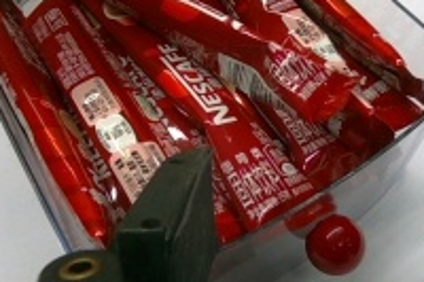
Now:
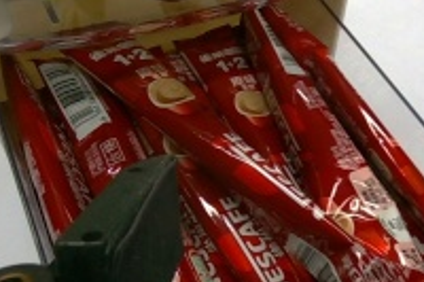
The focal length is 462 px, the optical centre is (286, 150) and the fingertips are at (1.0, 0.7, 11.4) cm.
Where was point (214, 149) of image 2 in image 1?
out of view
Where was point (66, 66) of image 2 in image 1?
out of view
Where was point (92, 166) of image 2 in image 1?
[38, 34]
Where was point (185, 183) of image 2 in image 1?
[123, 37]
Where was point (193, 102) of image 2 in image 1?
out of view
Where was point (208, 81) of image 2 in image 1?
out of view
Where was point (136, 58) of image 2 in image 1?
out of view
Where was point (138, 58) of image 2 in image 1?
out of view
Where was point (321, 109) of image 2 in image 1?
out of view
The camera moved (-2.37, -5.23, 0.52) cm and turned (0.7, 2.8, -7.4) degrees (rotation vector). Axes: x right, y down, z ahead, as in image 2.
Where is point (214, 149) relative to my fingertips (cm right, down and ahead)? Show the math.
Same point in image 1: out of view, so can't triangulate
Depth by eye ≈ 13.3 cm
Right of the camera = (x − centre x) × depth ÷ focal length = (214 − 286) × 13.3 ÷ 462 = -2.1 cm
Down from the camera = (y − centre y) × depth ÷ focal length = (149 − 150) × 13.3 ÷ 462 = 0.0 cm
From the fingertips = (right, down, depth) − fingertips = (-2.1, 0.0, 13.3) − (1.0, 0.7, 11.4) = (-3.1, -0.7, 1.9) cm
Between the fingers? no
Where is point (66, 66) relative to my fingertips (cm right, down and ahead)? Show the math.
Same point in image 1: out of view, so can't triangulate
Depth by eye ≈ 16.0 cm
Right of the camera = (x − centre x) × depth ÷ focal length = (66 − 286) × 16.0 ÷ 462 = -7.6 cm
Down from the camera = (y − centre y) × depth ÷ focal length = (66 − 150) × 16.0 ÷ 462 = -2.9 cm
From the fingertips = (right, down, depth) − fingertips = (-7.6, -2.9, 16.0) − (1.0, 0.7, 11.4) = (-8.6, -3.6, 4.6) cm
Between the fingers? no
